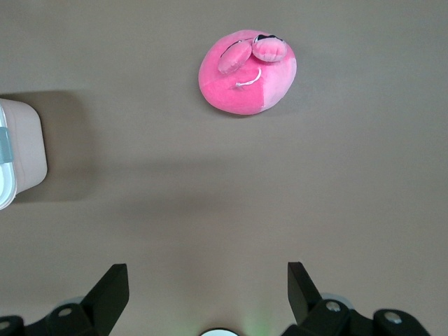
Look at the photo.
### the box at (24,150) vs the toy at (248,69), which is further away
Of the box at (24,150) and the toy at (248,69), the more distant from the viewpoint is the box.

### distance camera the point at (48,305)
The z-distance from the camera to the point at (48,305) is 72.0 cm.

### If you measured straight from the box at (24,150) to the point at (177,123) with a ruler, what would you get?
The 3D distance between the box at (24,150) and the point at (177,123) comes to 32.3 cm.

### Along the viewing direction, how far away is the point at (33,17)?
The range from the camera to the point at (33,17) is 58.6 cm.

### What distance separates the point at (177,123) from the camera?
The point at (177,123) sits 61.7 cm from the camera.

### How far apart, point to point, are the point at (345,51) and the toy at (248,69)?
The vector from the point at (345,51) to the toy at (248,69) has a length of 26.5 cm.

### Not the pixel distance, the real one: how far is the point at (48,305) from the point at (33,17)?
The straight-line distance between the point at (48,305) and the point at (33,17) is 70.9 cm.

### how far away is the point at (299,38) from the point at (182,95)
A string stretched from the point at (182,95) to the point at (299,38) would measure 28.1 cm.

